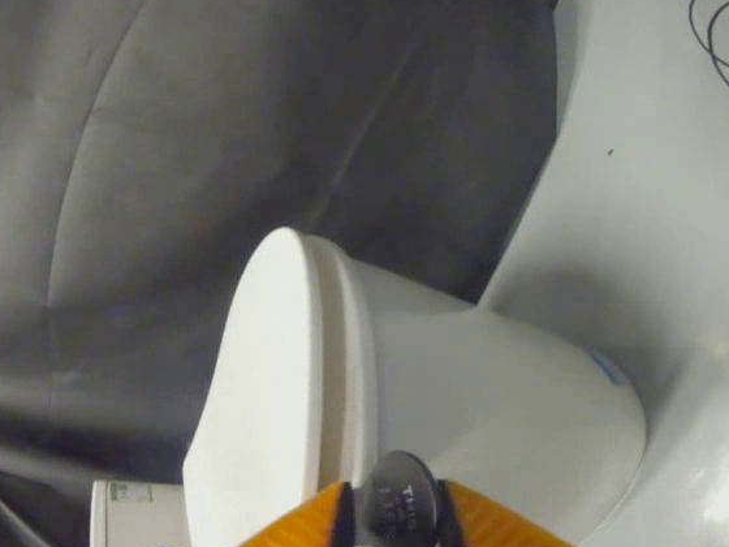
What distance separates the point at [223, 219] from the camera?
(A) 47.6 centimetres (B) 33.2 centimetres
A
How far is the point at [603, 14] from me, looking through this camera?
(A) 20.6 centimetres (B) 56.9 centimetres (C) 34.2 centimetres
C
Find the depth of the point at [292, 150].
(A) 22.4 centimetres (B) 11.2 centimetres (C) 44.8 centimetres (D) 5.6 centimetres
C
